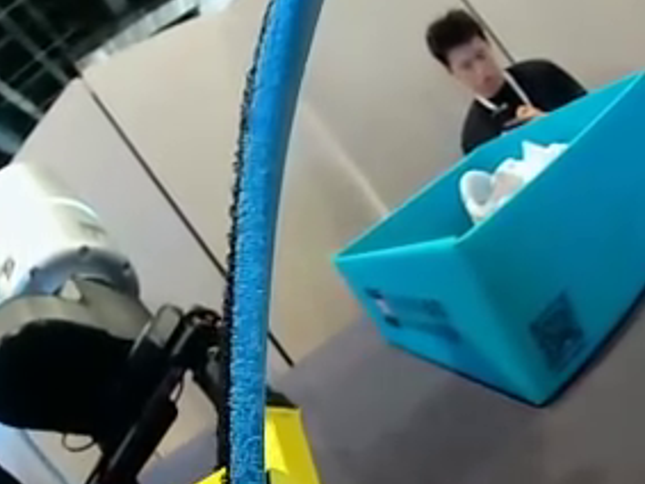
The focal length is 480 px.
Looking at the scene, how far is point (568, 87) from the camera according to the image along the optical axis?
1409 millimetres

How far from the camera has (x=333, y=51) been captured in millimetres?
1808

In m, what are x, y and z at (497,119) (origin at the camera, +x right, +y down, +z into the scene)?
(0.587, -0.409, 1.489)

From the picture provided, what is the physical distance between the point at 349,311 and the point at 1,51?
201.70 inches

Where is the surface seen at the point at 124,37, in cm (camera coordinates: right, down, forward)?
(-231.1, -256.4, 514.6)

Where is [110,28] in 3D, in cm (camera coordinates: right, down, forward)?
(-249.8, -272.1, 512.3)

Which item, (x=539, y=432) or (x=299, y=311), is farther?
(x=299, y=311)

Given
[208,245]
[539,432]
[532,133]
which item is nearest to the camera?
[539,432]

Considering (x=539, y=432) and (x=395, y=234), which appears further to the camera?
(x=395, y=234)

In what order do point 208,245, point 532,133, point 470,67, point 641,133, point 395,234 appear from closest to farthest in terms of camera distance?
point 641,133
point 532,133
point 395,234
point 470,67
point 208,245

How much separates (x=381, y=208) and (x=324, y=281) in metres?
0.385

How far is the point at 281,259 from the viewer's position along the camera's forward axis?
1687 millimetres

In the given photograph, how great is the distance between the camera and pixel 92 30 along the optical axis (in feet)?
16.590

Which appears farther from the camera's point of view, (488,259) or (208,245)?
(208,245)

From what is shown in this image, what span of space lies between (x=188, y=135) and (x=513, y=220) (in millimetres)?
1504

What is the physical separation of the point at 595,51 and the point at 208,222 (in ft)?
5.579

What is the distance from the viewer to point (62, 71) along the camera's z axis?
508.9 centimetres

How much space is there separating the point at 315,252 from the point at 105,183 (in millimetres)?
801

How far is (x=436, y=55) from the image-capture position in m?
1.491

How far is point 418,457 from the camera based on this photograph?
35.8 cm

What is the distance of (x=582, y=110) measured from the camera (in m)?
0.471

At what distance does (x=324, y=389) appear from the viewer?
64.4cm

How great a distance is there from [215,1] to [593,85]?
15.553 ft
